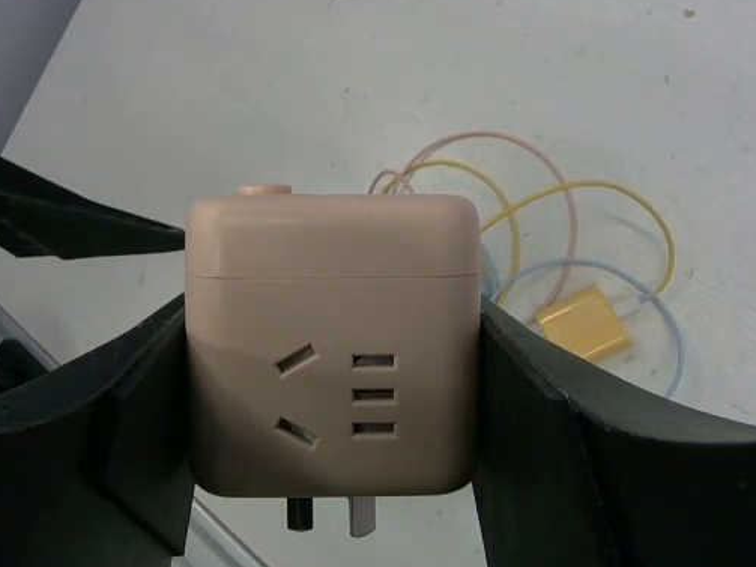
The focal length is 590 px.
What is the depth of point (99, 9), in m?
0.63
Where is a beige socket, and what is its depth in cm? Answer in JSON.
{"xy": [332, 310], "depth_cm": 10.8}
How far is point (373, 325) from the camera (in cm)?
10.8
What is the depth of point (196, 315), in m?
0.11
